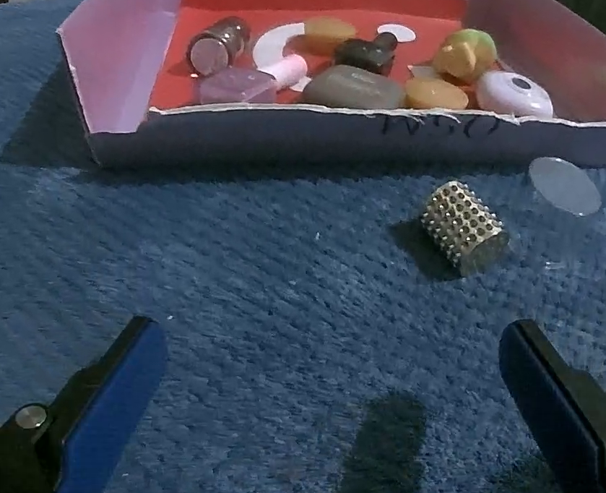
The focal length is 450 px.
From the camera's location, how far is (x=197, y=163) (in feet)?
0.636

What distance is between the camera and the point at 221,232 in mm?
171

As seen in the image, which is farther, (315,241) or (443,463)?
(315,241)

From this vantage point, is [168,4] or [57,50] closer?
[57,50]

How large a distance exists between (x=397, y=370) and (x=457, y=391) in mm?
21

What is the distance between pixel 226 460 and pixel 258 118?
12.1 cm

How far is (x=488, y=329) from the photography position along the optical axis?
0.151m

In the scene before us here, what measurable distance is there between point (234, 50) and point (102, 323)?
0.179m

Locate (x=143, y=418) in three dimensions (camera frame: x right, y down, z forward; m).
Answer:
(-0.047, 0.051, 0.119)

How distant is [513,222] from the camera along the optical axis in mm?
192

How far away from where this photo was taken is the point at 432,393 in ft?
0.436

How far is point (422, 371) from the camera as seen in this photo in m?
0.138

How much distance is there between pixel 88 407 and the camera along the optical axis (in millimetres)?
76

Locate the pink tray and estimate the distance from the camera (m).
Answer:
[116,78], 0.209 m

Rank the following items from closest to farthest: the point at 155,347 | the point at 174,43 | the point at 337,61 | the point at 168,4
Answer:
the point at 155,347 → the point at 337,61 → the point at 174,43 → the point at 168,4

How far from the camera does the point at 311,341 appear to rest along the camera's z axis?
0.144 m

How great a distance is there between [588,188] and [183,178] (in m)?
0.179

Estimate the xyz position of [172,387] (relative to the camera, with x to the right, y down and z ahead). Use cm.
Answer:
(-4.0, 4.3, 12.7)

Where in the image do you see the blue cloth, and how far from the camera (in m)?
[188,288], 0.152 m
